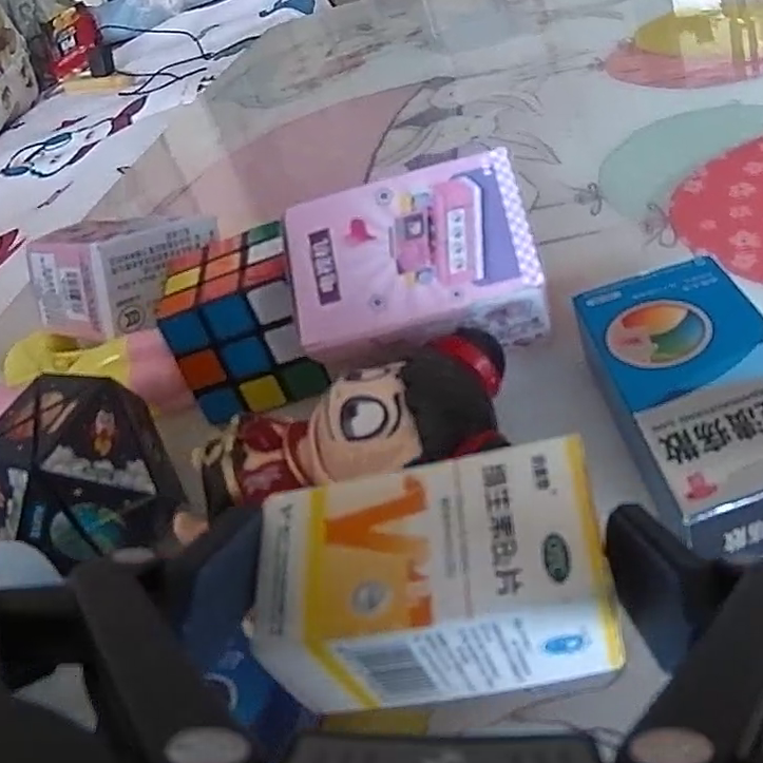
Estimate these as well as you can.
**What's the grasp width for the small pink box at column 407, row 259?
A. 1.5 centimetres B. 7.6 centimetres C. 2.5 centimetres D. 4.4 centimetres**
D.

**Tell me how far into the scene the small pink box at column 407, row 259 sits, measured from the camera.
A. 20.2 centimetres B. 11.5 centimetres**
A.

